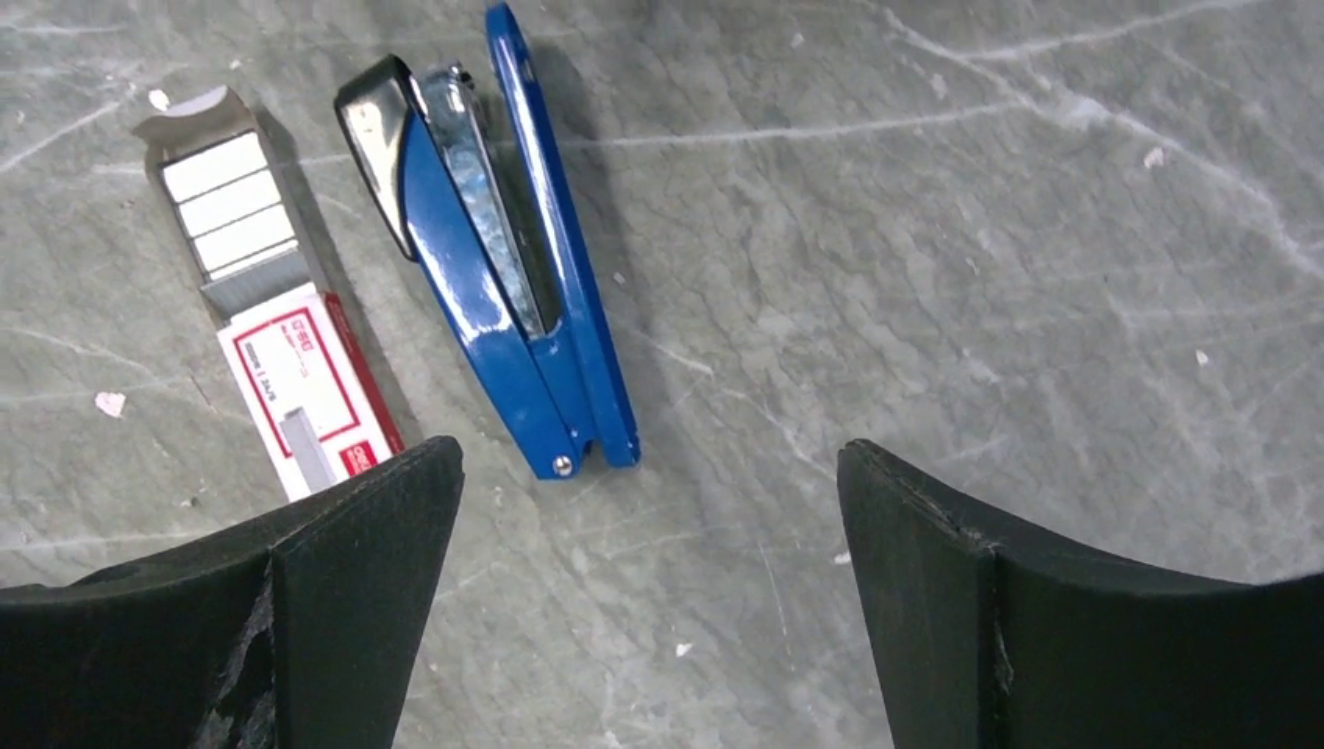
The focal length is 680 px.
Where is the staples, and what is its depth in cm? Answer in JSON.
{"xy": [225, 195], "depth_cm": 22.9}
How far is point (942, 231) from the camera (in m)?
0.247
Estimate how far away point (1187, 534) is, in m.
0.251
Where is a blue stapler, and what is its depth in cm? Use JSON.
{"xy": [486, 250], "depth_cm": 21.4}
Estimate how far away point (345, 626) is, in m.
0.098
